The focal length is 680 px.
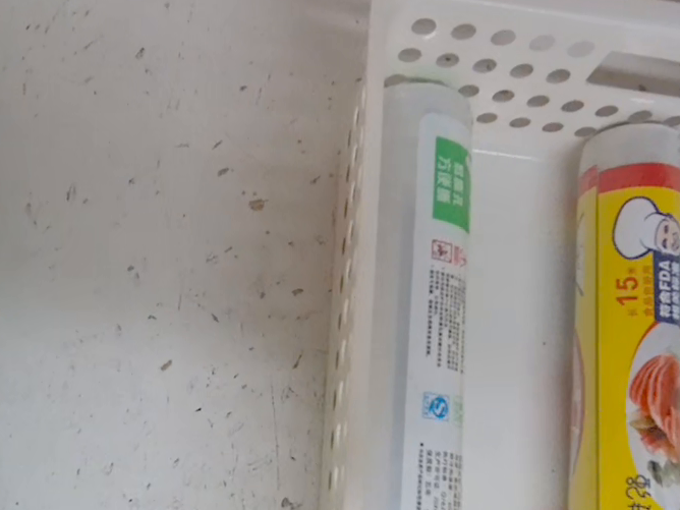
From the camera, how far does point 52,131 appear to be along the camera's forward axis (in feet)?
0.953

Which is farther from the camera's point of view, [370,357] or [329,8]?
[329,8]

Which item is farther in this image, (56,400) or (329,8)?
(329,8)

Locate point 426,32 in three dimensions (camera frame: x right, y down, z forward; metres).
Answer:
(0.028, -0.070, 0.257)

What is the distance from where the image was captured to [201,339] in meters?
0.280

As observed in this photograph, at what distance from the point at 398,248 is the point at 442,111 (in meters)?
0.052

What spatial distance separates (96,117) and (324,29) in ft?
0.367

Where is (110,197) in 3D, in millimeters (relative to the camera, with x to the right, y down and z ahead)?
(-99, -22, 288)

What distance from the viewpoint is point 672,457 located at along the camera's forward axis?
273mm

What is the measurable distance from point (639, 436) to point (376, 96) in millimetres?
157

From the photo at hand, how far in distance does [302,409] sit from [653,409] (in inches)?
5.34

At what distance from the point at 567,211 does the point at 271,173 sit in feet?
0.450

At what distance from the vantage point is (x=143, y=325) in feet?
0.904

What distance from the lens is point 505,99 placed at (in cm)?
30.0

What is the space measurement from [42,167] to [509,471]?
0.767ft

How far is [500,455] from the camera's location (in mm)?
296

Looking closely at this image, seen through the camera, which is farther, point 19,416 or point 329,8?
point 329,8

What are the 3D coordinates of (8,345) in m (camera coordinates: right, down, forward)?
(-0.135, 0.034, 0.260)

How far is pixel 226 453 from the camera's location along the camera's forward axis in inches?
10.58

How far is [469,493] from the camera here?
288 mm

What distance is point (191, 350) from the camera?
0.278 metres
